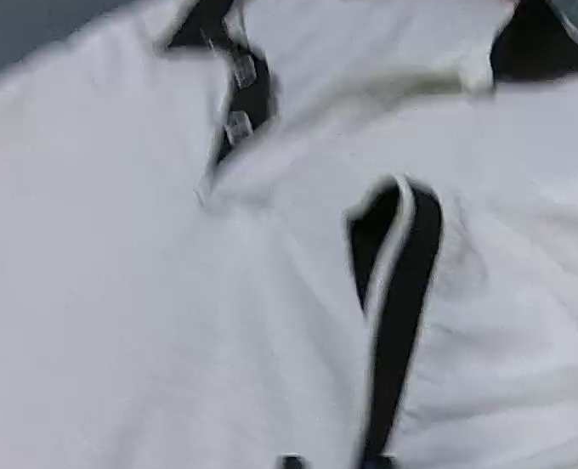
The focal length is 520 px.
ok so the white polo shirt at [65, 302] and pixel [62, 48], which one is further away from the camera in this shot pixel [62, 48]
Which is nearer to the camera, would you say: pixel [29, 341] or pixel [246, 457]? pixel [246, 457]
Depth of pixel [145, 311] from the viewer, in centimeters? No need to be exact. 19 centimeters
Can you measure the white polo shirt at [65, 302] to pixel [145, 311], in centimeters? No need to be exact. 4 centimeters
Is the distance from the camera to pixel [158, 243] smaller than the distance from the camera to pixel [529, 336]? nope
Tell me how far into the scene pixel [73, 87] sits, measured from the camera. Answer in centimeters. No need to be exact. 32 centimeters
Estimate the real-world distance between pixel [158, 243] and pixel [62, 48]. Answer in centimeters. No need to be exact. 28 centimeters
